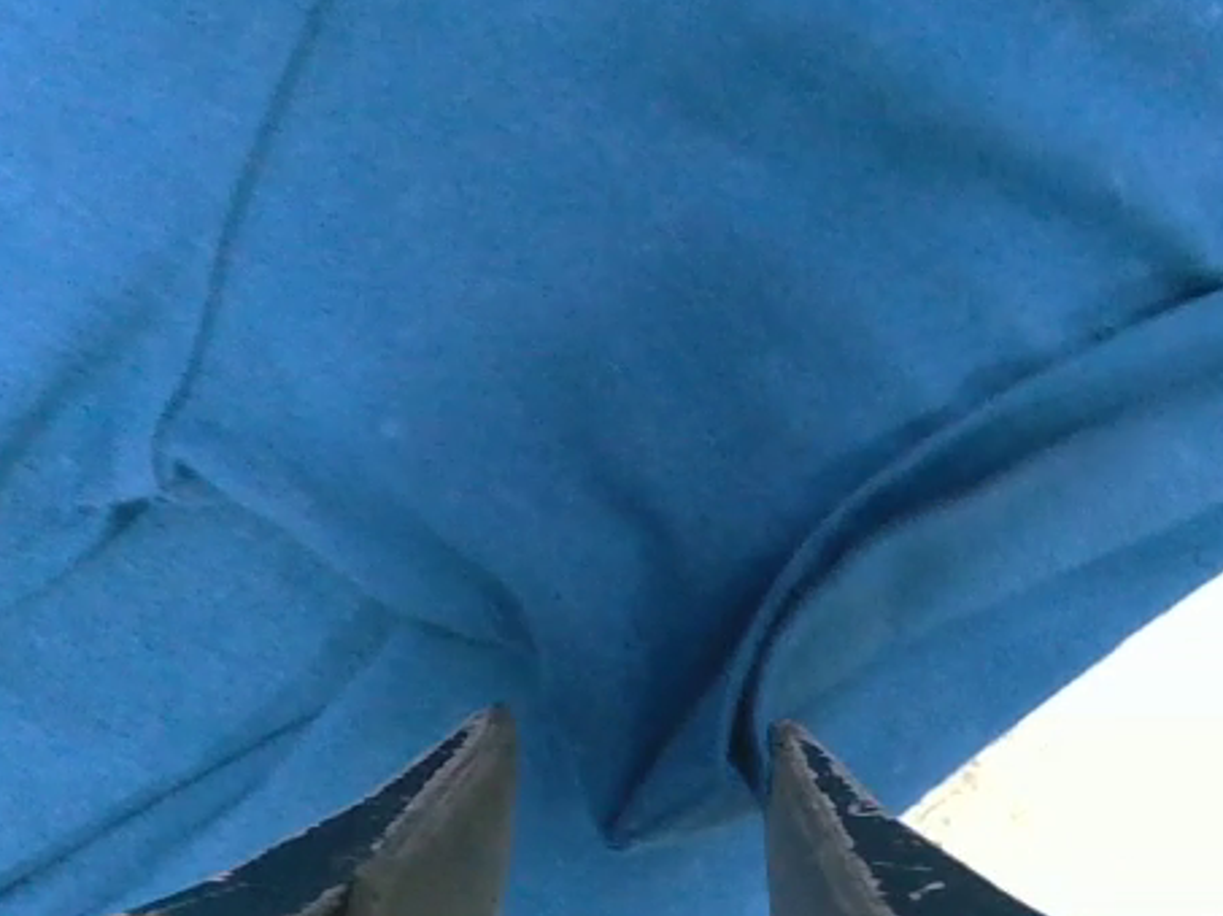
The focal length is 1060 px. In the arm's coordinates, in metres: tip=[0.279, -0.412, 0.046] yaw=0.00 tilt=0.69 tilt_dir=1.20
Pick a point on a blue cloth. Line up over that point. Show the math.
Blue cloth: at (678, 355)
Spot straight below the gripper: (614, 711)
Offset right in the image ≈ 0.011 m
Offset up in the image ≈ 0.053 m
Image right, in the arm's axes = (cos(yaw), sin(yaw)) = (cos(0.00), sin(0.00)) = (1.000, 0.000)
Image up, in the arm's axes = (-sin(yaw), cos(yaw)) = (0.000, 1.000)
Move = offset right × image right + offset up × image up = 0.011 × (1.000, 0.000) + 0.053 × (0.000, 1.000) = (0.011, 0.053) m
Target = tip + move = (0.279, -0.412) + (0.011, 0.053) = (0.290, -0.359) m
Length of the move = √(0.011² + 0.053²) = 0.054 m
Lined up before the move (within 0.02 m)? 0.054 ≥ 0.02, so no
